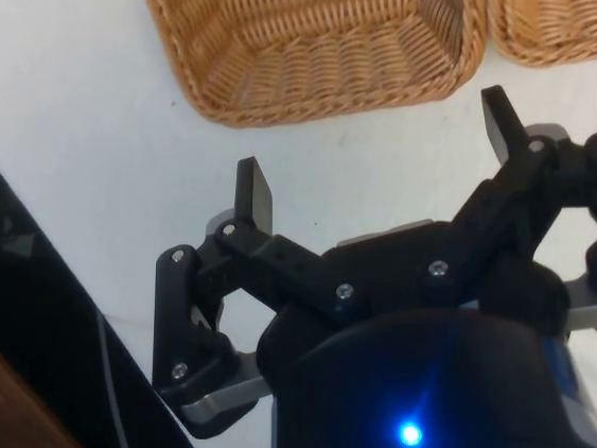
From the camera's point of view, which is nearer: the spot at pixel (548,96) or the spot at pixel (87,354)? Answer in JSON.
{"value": "spot at pixel (548,96)"}
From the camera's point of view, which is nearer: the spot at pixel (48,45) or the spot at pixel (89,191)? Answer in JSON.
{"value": "spot at pixel (48,45)"}
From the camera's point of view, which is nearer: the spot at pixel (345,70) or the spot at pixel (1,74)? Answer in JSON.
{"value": "spot at pixel (345,70)"}
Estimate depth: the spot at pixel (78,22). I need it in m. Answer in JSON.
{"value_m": 0.475}
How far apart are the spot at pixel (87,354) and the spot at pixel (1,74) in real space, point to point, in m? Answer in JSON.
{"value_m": 0.494}
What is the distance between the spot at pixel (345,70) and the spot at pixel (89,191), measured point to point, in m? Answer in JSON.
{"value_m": 0.272}
